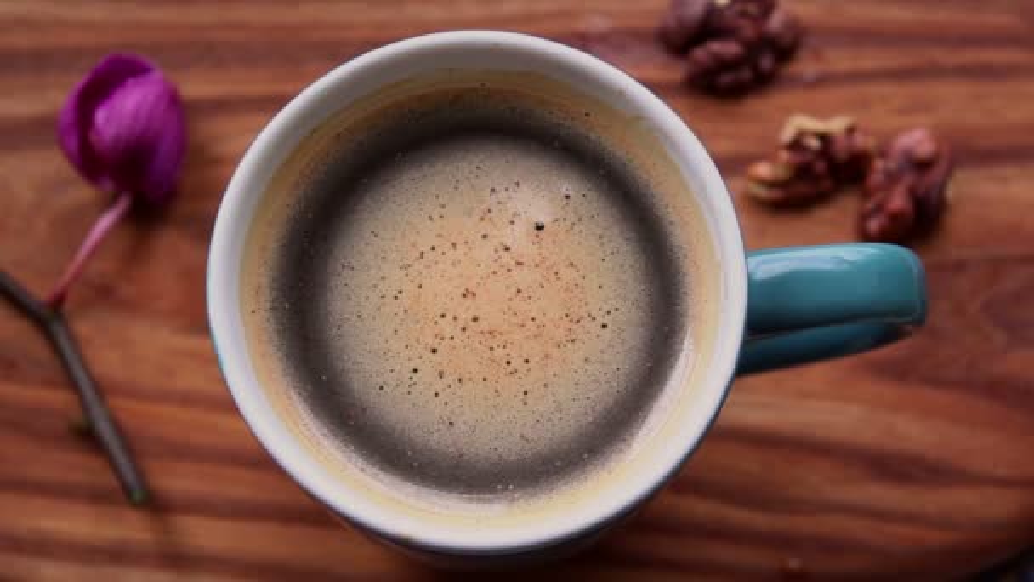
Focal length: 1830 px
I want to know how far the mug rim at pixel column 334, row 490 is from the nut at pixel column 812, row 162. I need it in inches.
5 inches
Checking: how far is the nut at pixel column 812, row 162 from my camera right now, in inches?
14 inches
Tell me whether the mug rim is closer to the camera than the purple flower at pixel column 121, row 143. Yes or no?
Yes
